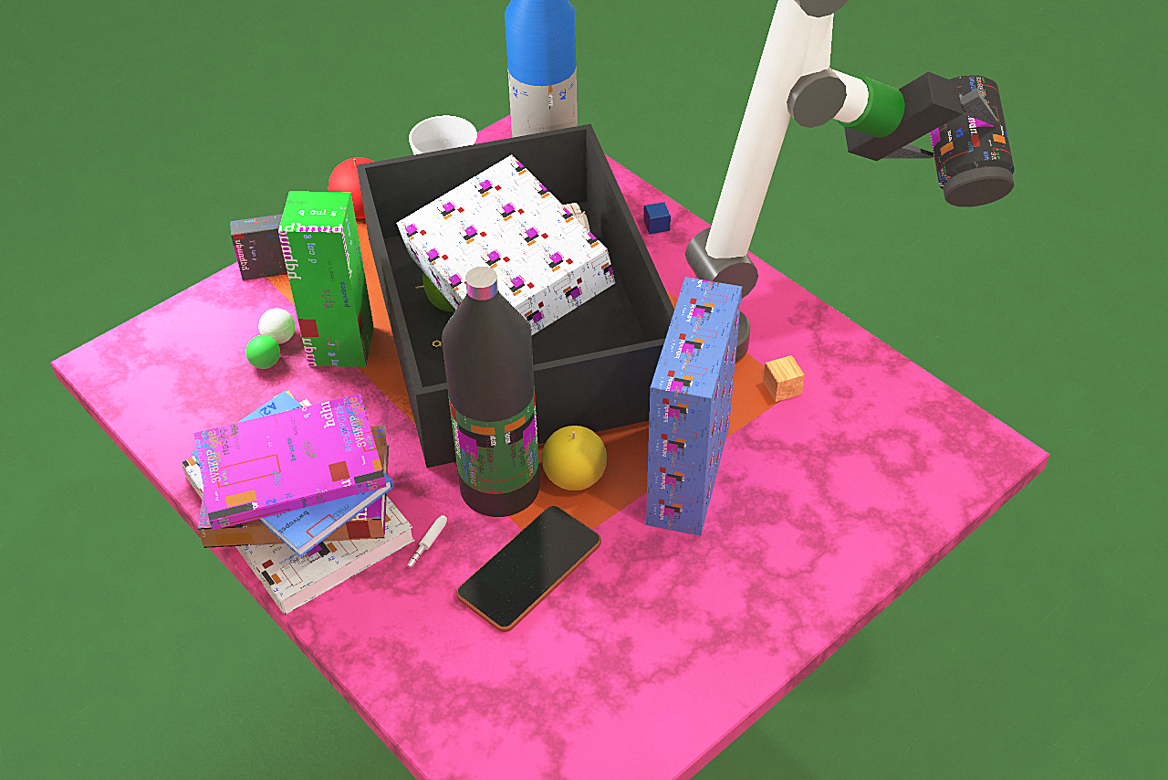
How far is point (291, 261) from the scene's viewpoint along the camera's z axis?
1.575 meters

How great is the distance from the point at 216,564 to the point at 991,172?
1.539m

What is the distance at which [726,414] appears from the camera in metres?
1.562

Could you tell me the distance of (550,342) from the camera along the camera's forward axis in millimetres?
1715

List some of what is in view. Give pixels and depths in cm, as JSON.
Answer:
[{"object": "book", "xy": [287, 461], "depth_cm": 148.6}, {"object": "ball", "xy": [277, 325], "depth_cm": 169.4}]

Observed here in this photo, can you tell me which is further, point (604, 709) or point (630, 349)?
point (630, 349)

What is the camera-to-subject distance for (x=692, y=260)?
161.9cm

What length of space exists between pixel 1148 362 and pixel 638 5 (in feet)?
5.283

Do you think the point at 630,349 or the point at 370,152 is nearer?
the point at 630,349

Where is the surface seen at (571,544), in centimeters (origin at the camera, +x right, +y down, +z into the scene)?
(-1.3, 16.3, 150.5)

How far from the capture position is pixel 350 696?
139.8cm

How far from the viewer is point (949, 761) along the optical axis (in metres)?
2.235

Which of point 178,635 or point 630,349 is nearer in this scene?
point 630,349

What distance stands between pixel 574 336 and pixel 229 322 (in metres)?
0.424

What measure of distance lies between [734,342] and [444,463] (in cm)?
35.3

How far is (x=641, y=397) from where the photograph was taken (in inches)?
63.02

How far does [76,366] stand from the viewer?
5.588 feet

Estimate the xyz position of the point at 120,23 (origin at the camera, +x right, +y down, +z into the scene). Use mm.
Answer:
(-1189, -940, 3669)
